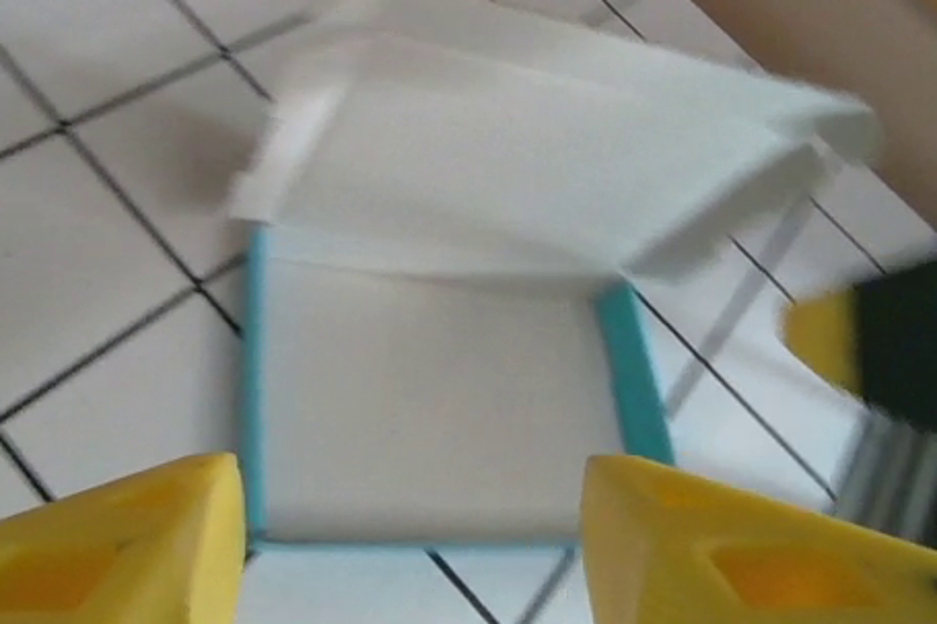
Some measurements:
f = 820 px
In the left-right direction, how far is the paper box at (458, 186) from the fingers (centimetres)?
2.3 cm to the right.
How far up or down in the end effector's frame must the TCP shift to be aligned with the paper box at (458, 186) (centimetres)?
7.8 cm down.
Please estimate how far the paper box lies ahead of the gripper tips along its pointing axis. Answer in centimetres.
24.4 cm.
